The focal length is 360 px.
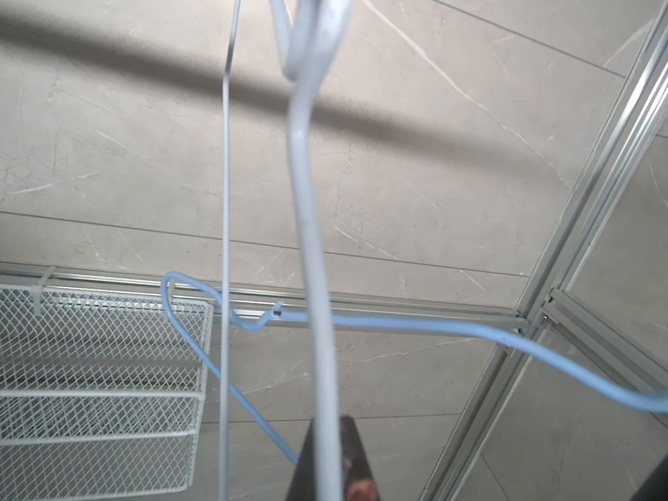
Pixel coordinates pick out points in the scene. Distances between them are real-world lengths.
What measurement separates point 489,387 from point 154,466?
1.526ft

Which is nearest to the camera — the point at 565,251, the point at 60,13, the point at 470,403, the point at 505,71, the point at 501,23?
the point at 60,13

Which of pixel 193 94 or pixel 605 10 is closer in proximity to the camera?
pixel 193 94

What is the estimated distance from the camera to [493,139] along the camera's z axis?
0.389 meters

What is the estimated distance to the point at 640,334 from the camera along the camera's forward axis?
1.332 feet

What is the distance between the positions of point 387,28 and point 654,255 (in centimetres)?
38.0

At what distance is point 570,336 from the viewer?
46.9 cm

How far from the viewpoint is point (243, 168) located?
0.340m

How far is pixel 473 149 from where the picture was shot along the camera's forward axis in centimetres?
38.8

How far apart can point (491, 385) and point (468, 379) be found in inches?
1.41

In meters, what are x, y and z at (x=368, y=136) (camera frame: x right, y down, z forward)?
(0.034, -0.108, 0.354)

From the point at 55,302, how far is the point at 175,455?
0.595 feet

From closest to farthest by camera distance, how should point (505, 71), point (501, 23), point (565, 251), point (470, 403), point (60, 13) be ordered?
1. point (60, 13)
2. point (501, 23)
3. point (505, 71)
4. point (565, 251)
5. point (470, 403)

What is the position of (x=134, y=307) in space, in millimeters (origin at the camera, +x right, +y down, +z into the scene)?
(-199, 52, 362)

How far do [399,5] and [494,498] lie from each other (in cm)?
33.8

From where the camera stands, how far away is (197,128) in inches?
12.37

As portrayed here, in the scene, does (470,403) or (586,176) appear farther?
(470,403)

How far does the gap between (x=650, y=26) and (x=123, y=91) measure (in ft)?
1.768

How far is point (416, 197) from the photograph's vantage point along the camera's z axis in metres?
0.399

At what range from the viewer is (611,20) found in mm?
358

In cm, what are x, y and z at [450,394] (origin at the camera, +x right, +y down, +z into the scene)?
(18.4, 20.9, 57.2)

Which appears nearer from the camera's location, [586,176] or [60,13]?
[60,13]

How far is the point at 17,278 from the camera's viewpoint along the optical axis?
1.092ft
